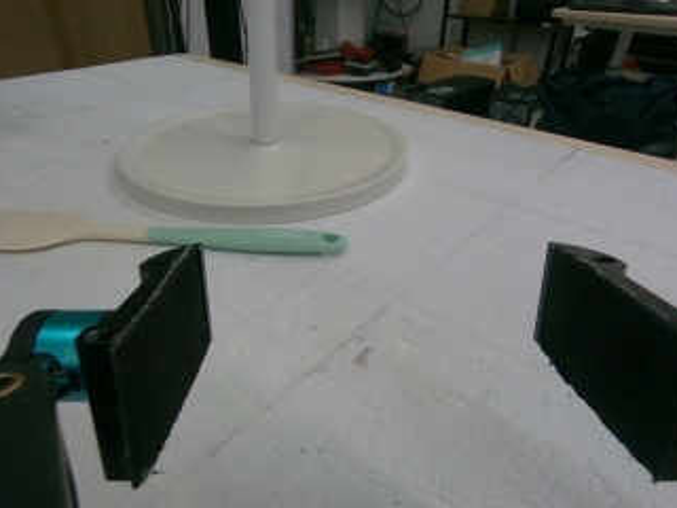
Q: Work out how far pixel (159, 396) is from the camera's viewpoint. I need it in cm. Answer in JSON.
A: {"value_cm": 7.8}
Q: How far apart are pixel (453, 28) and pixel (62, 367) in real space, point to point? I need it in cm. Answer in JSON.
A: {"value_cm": 284.8}
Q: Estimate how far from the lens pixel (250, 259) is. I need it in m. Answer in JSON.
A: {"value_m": 0.230}
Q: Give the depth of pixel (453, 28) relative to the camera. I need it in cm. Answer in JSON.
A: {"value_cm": 253.6}
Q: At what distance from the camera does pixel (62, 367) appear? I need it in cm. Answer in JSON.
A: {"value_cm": 7.1}
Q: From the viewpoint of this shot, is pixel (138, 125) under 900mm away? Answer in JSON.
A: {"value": true}
